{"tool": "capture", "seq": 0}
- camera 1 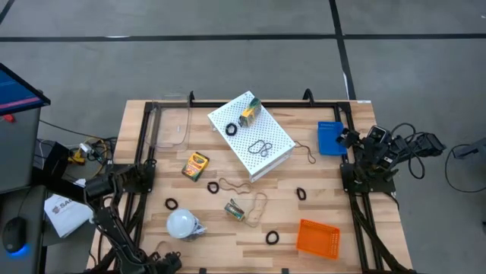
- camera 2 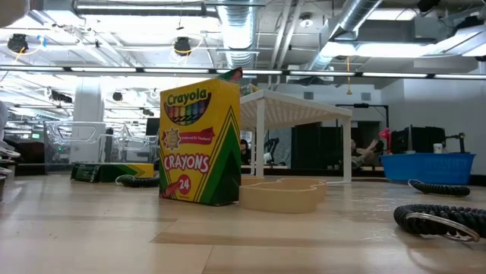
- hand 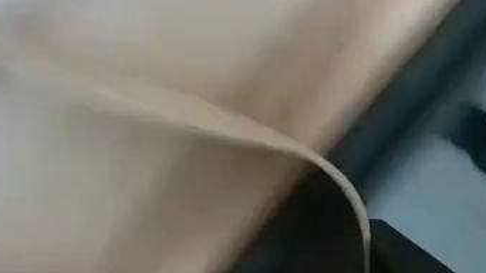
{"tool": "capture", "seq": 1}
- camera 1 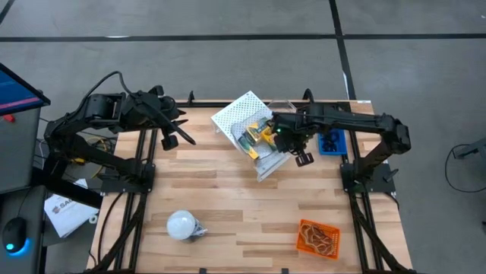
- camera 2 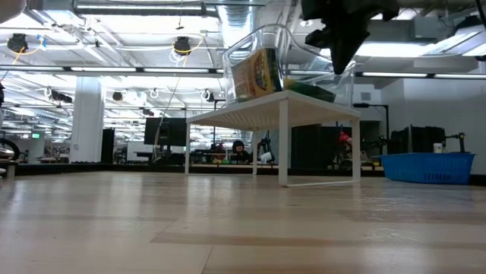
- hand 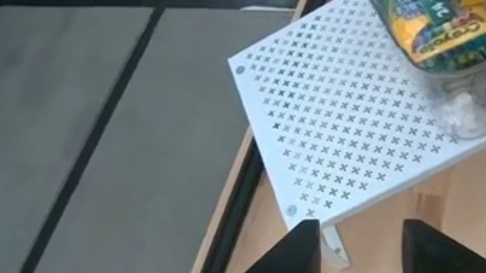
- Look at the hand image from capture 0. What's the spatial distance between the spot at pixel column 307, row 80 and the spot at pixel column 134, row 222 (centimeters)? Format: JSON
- {"estimate_cm": 5.1}
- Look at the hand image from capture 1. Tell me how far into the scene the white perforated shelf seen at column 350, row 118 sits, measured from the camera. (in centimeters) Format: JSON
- {"estimate_cm": 39.7}
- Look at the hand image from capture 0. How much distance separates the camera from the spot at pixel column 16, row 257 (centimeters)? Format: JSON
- {"estimate_cm": 10.7}
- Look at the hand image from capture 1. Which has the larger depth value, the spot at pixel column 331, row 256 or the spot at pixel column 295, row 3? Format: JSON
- {"estimate": "spot at pixel column 295, row 3"}
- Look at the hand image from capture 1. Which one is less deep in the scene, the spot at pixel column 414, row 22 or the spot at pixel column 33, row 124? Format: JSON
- {"estimate": "spot at pixel column 414, row 22"}
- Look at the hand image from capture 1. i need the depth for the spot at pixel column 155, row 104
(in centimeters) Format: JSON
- {"estimate_cm": 213.7}
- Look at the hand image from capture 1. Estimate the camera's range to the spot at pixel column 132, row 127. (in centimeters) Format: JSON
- {"estimate_cm": 213.2}
